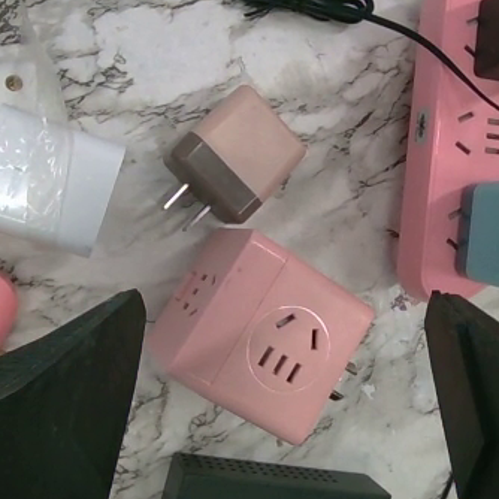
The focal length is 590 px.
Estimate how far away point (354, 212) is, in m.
0.288
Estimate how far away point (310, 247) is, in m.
0.279
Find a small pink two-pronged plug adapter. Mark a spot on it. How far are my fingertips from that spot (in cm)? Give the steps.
Where the fingertips would meet: at (289, 307), depth ≈ 14.9 cm
Small pink two-pronged plug adapter: at (239, 154), depth ≈ 23.7 cm
Forward = object depth - fingertip depth = 23.7 - 14.9 = 8.8 cm
Right of the fingertips ≈ -2.4 cm
Down from the fingertips ≈ -5.0 cm
Total distance = √(forward² + right² + down²) = √(8.8² + (-2.4)² + (-5.0)²) = 10.4 cm
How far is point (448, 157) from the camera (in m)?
0.247
